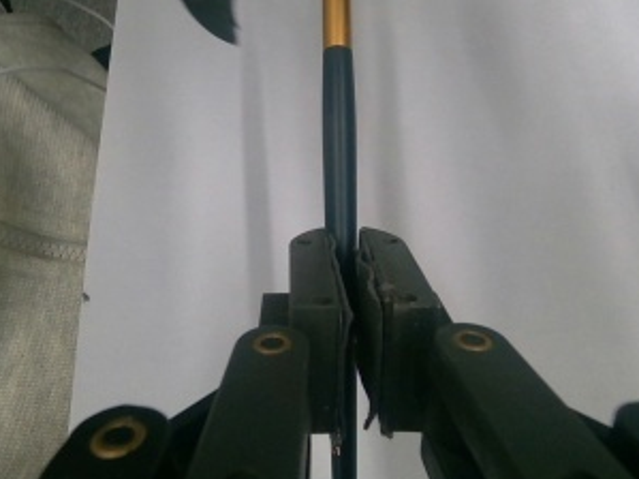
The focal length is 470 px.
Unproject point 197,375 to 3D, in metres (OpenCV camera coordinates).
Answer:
(-0.040, 0.045, 0.152)

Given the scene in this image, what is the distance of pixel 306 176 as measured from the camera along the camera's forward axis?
0.174 metres

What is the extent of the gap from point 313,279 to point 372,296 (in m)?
0.011

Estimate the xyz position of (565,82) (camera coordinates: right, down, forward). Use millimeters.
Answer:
(95, -61, 182)

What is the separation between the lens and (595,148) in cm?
17.2

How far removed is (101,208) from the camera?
0.173m

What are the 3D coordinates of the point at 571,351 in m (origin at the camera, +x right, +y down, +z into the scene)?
(0.080, 0.036, 0.149)

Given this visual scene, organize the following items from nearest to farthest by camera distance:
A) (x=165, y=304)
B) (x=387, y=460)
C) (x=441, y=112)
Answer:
(x=387, y=460)
(x=165, y=304)
(x=441, y=112)

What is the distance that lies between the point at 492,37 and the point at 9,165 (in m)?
0.209

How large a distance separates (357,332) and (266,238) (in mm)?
84

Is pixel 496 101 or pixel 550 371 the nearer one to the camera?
pixel 550 371

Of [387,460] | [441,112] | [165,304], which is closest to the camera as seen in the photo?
[387,460]

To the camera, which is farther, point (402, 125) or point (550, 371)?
point (402, 125)

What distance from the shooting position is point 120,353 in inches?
6.17

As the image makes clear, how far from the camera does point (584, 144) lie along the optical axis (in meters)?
0.173

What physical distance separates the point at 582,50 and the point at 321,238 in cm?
15.5

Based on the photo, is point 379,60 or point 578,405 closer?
point 578,405

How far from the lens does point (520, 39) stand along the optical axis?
190mm

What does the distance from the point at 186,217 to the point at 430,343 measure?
0.121 metres

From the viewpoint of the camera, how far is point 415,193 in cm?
16.9

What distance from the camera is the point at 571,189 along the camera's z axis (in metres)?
0.167

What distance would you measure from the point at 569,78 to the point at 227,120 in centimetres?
13.4

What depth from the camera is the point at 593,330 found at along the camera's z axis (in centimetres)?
15.1
